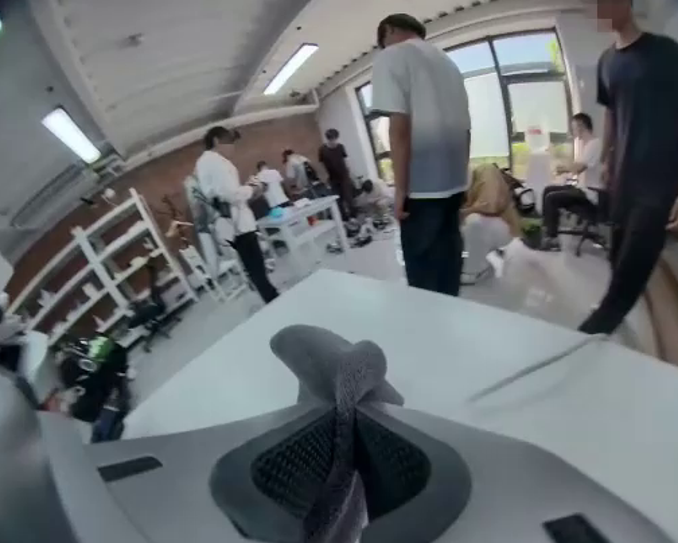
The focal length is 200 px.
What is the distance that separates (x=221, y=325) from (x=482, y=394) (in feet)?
8.022

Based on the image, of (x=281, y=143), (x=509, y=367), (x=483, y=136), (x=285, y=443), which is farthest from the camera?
(x=281, y=143)

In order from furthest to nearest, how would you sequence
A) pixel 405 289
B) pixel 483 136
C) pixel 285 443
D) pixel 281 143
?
1. pixel 281 143
2. pixel 483 136
3. pixel 405 289
4. pixel 285 443

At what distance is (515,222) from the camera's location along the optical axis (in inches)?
47.39

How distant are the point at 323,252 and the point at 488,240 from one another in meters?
2.033

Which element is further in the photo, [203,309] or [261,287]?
[203,309]

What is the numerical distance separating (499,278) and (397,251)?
3.699 ft

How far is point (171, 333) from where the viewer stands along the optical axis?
2246 mm

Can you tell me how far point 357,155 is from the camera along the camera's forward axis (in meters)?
3.967

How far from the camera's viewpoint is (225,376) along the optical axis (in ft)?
0.931

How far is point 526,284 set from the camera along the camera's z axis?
3.974ft

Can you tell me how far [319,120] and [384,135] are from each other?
5.075ft

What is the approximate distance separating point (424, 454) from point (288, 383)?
0.750ft

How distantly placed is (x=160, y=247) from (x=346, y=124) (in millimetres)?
3941

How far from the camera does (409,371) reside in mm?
208

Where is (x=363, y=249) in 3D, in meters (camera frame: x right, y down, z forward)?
(0.314, -0.276, 2.587)

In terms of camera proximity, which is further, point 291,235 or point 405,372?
point 291,235

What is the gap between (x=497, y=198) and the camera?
114.9cm

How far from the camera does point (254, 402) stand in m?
0.229

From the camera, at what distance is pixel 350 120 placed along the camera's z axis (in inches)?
143.15

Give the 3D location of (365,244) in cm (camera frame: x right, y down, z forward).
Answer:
(34.6, -36.1, 270.1)

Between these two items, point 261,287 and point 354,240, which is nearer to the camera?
point 261,287

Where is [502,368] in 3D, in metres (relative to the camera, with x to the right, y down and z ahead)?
(0.179, 0.100, 0.167)
